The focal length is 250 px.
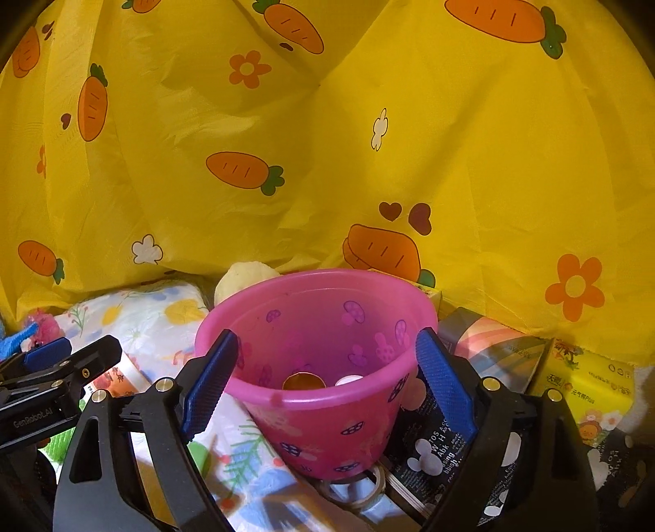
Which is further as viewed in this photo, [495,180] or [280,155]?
[280,155]

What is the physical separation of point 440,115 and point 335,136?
0.234 meters

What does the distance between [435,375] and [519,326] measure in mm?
275

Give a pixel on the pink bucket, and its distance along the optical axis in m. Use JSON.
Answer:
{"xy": [327, 426], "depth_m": 0.175}

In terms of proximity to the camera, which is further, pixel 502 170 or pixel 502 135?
pixel 502 170

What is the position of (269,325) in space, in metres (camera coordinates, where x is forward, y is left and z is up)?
(0.338, 0.077, -0.079)

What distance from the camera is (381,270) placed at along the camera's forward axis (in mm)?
473

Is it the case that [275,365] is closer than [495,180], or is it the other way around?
[495,180]

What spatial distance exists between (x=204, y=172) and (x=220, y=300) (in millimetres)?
267

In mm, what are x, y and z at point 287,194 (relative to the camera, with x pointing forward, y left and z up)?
(537, 84, 161)

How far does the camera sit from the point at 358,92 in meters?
0.363

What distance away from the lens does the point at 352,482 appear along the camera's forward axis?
10.76 inches

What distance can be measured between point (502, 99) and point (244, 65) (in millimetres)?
444

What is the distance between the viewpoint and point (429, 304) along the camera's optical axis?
0.231m

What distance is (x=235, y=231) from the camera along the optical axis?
524mm

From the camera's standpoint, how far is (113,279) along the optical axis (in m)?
0.389

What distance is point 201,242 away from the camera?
0.469 m

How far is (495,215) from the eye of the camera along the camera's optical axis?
0.850 ft
